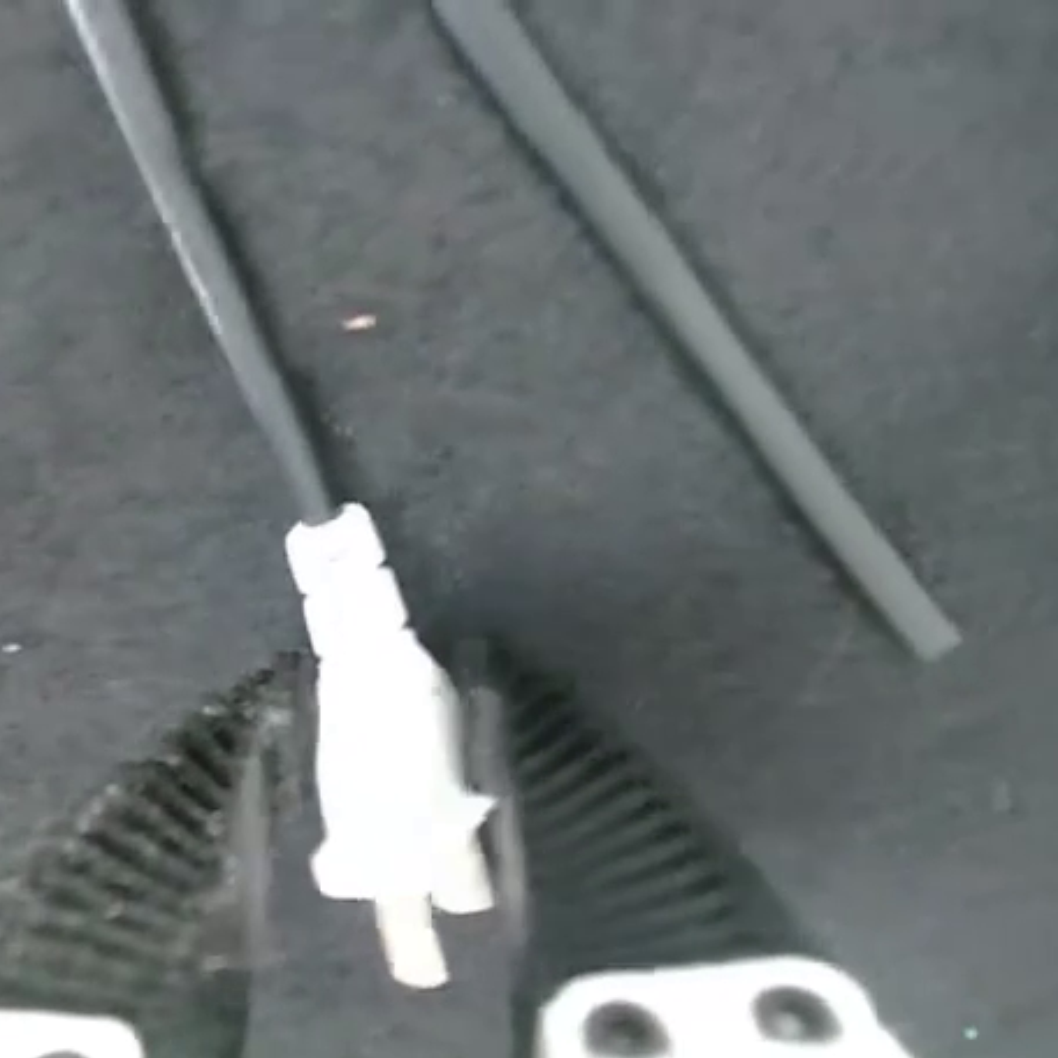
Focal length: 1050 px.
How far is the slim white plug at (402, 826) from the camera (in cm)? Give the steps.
Actual span ~ 5.0 cm
Edge pixels: (379, 536), (415, 987)
Span in pixels = sqrt((415 - 379)**2 + (987 - 536)**2) = 452 px
Distance from the camera = focal length * actual span / span in pixels = 1050 * 5.0 / 452 = 11.6 cm
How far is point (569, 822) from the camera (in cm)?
9.6
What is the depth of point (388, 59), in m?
0.091
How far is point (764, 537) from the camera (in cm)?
11.1
